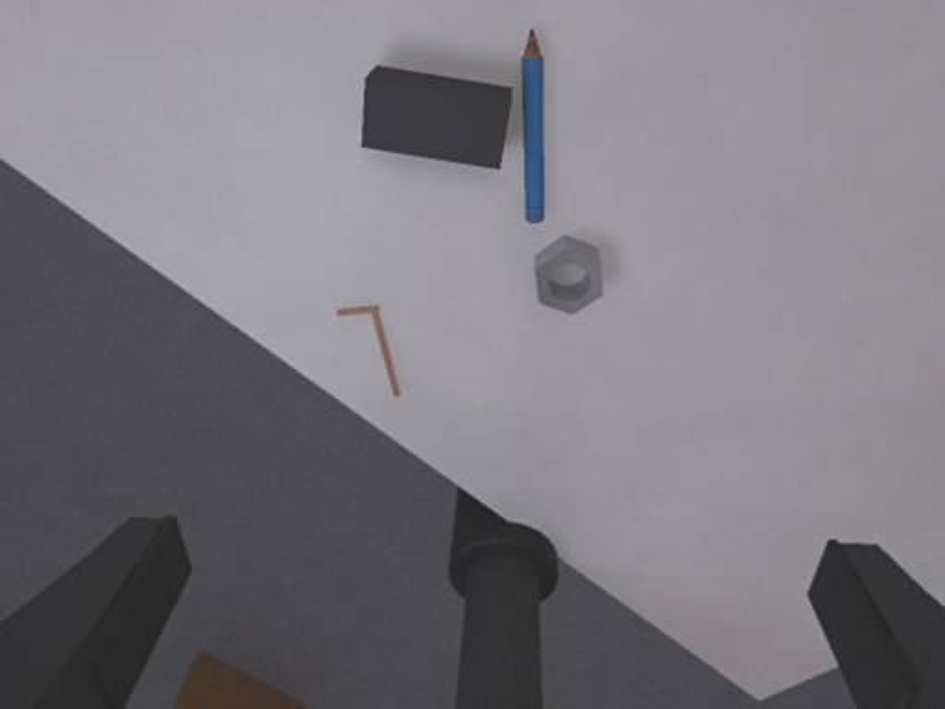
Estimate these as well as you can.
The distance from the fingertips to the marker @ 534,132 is 0.296 metres.
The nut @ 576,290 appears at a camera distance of 0.420 metres.
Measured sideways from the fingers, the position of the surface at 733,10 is 0.111 metres right.
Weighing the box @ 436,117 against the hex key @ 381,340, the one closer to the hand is the box.
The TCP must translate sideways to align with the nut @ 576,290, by 0.046 metres right.
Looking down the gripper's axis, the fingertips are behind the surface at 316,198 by 0.310 metres.
